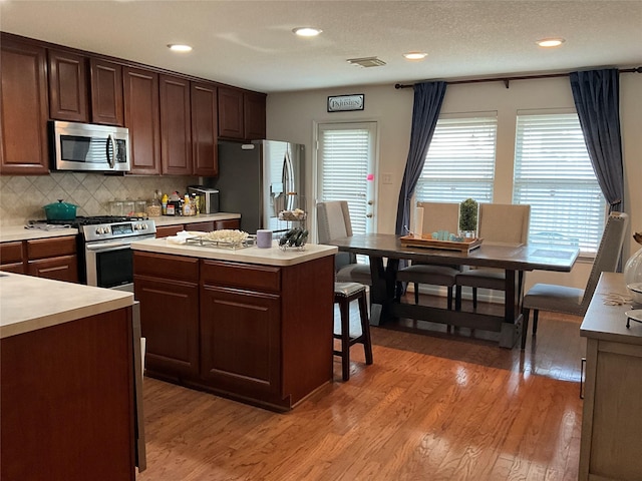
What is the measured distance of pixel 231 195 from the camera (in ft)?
18.7

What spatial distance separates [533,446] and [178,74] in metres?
4.35

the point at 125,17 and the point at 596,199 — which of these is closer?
the point at 125,17

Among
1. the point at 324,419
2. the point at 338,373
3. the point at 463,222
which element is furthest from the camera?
the point at 463,222

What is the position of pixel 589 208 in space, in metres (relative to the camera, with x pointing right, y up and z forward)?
(2.46, 0.29, 4.87)

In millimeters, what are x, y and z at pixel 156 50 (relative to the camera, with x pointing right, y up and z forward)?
(-1279, 1482, 4141)

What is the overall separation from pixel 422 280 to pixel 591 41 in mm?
2132

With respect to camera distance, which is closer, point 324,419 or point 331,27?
point 324,419

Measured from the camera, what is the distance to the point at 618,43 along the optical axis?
3.76m

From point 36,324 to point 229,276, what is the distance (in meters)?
1.44

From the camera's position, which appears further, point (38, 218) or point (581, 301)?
point (38, 218)

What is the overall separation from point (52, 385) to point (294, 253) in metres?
1.52

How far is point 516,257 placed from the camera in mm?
3688

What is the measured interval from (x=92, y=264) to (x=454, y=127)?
3.61 meters

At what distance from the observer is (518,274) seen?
4113 mm

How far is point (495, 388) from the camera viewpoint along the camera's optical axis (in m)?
3.21

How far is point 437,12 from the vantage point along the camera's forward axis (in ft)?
10.2

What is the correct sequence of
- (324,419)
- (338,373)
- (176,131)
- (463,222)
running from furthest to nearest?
(176,131) > (463,222) > (338,373) > (324,419)

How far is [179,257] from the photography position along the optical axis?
3.04m

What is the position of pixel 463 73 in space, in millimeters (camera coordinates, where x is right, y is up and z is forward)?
(1345, 1571, 4996)

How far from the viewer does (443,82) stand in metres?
5.26

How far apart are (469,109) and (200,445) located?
4.09 metres

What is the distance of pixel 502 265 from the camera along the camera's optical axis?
11.7 feet
